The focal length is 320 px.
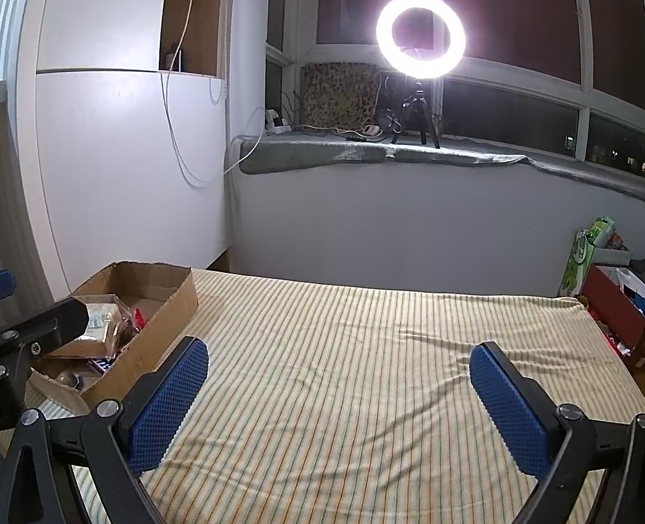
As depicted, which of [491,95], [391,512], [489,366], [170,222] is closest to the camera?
[489,366]

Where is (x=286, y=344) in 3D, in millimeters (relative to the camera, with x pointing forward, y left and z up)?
(382, 45, -101)

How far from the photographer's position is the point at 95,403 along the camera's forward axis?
220 mm

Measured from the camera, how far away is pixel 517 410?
72 millimetres

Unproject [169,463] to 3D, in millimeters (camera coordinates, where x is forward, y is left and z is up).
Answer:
(217, 136, -177)

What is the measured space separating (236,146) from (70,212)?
567 millimetres

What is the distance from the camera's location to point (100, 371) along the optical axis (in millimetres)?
275

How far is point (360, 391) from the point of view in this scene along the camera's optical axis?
31.3 centimetres

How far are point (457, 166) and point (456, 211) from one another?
0.12m

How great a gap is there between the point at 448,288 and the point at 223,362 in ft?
2.50

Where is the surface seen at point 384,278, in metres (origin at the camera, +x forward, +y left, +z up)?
(0.948, -0.184, -0.051)

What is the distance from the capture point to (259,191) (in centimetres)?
89.8

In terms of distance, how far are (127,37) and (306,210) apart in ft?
2.14

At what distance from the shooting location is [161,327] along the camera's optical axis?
336 mm

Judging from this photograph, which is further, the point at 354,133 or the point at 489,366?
the point at 354,133

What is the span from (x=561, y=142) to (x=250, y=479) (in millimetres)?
1864

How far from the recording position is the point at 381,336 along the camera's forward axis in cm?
39.5

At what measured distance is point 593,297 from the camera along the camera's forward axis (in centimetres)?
65.9

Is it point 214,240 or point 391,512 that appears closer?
point 391,512

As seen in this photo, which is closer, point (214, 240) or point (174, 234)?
point (174, 234)

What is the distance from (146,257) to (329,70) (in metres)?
1.20

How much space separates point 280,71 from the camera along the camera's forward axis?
4.389 feet

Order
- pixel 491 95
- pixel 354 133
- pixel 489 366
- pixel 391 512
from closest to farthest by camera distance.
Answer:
pixel 489 366
pixel 391 512
pixel 354 133
pixel 491 95
